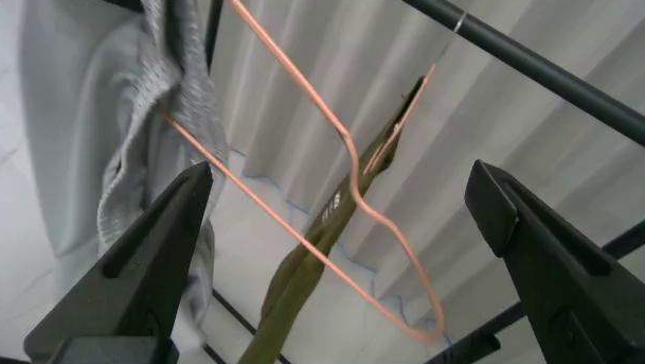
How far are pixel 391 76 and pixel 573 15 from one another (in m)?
0.483

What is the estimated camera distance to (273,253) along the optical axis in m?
1.446

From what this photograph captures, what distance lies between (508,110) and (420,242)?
547 mm

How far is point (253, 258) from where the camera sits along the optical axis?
138.9 centimetres

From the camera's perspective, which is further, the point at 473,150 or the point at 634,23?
the point at 473,150

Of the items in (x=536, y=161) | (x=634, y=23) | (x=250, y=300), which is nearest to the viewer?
(x=634, y=23)

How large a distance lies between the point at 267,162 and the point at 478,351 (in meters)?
1.260

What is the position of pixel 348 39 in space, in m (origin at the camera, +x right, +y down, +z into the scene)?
(0.091, -0.490, 1.183)

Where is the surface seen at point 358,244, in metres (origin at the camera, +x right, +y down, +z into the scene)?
(0.155, 0.269, 1.493)

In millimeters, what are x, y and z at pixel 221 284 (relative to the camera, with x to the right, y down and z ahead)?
(-372, 380, 1261)

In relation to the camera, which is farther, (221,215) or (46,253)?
(221,215)

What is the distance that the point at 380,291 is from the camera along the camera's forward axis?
4.752 ft

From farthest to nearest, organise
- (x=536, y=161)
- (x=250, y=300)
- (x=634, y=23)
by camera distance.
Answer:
(x=250, y=300)
(x=536, y=161)
(x=634, y=23)

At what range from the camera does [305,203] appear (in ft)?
5.319

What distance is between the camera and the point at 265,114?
4.854 ft

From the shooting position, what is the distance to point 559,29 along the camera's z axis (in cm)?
83.2

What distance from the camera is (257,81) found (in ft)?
4.902

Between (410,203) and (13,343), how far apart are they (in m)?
1.257

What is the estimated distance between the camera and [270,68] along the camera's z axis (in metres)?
1.419

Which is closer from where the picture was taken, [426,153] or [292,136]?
[426,153]

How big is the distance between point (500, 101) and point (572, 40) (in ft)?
0.667

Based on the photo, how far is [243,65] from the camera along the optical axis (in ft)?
5.022

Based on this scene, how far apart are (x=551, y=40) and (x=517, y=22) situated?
3.62 inches
